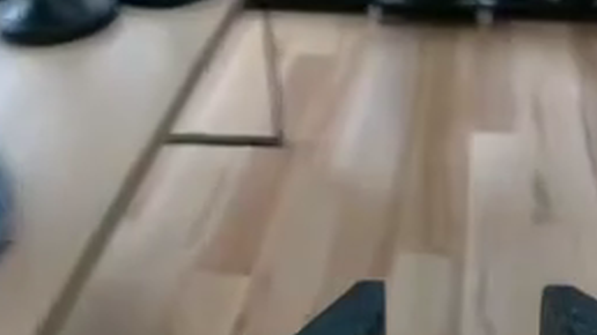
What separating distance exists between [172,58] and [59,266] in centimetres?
15.4

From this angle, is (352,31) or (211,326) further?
(352,31)

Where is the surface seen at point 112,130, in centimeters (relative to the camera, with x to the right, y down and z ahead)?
(-8.3, -1.6, 35.6)

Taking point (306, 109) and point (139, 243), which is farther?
point (306, 109)

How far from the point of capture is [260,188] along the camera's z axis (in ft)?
1.815

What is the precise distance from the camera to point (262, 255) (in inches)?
19.49

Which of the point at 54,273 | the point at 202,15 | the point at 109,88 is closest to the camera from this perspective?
the point at 54,273

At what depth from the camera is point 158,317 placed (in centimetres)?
46.0

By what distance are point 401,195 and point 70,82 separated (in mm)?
241

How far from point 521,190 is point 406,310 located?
142 mm

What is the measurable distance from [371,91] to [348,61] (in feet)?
0.190

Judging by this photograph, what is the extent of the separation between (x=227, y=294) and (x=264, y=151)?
15.2 centimetres

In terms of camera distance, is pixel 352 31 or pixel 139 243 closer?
pixel 139 243

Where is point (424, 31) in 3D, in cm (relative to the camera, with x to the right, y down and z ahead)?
(12.5, -13.4, 73.5)

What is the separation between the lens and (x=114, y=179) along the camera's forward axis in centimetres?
32.6

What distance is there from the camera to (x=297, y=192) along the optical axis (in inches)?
21.43

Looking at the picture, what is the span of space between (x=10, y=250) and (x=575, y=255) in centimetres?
33.4

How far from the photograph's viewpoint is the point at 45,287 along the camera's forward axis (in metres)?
0.276

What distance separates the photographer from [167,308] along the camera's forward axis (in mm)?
465

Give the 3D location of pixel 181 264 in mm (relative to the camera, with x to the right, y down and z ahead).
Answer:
(-74, 63, 497)

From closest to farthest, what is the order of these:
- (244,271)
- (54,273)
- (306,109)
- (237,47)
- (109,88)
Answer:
(54,273)
(109,88)
(244,271)
(306,109)
(237,47)

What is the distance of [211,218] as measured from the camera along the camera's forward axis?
53.1cm

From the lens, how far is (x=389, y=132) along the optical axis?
0.598 meters
